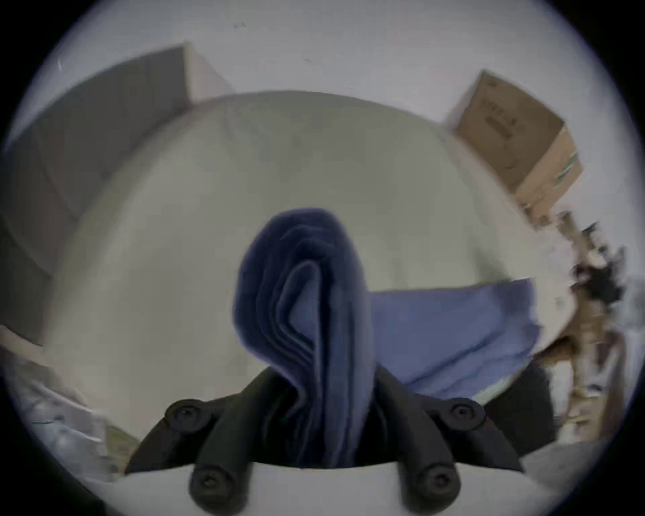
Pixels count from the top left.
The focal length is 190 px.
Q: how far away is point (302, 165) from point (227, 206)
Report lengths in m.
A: Approximately 0.179 m.
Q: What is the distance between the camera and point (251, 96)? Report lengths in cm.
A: That's 58.2 cm.
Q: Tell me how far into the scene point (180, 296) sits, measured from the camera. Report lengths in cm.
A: It's about 16.7 cm away.
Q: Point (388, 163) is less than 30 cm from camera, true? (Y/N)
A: N
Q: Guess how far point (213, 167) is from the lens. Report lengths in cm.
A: 28.3 cm, roughly.
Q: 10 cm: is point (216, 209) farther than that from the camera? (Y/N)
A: Y
